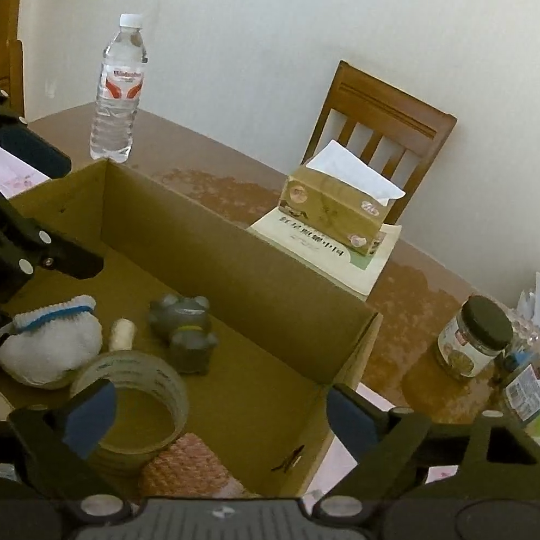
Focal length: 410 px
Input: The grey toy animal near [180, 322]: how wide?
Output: Approximately 0.042 m.
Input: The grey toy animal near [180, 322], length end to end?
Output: My estimate is 0.067 m.
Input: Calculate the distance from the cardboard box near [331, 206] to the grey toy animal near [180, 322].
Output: About 0.255 m.
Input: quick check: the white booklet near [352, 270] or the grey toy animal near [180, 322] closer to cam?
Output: The grey toy animal is closest.
